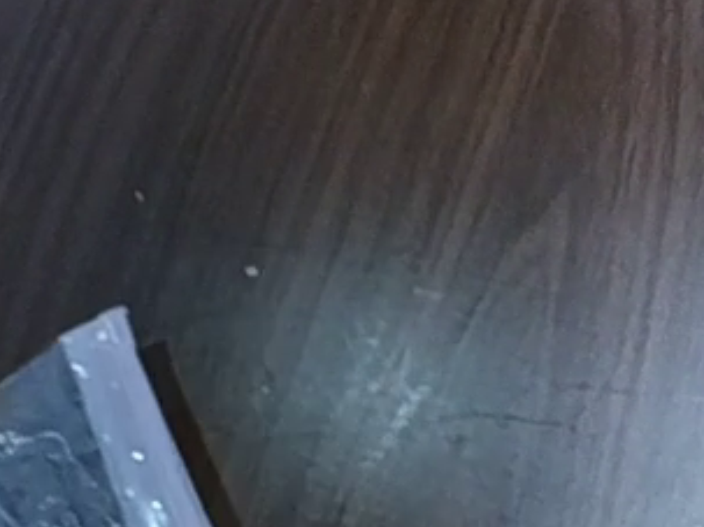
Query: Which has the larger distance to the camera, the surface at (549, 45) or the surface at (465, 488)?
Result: The surface at (549, 45)
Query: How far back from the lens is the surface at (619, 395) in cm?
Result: Approx. 17.7 centimeters
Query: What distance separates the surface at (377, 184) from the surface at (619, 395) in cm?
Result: Approx. 8.1 centimeters
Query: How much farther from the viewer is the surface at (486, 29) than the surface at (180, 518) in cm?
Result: Approx. 3.0 centimeters
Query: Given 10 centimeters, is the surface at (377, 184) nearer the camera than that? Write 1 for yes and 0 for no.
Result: 0
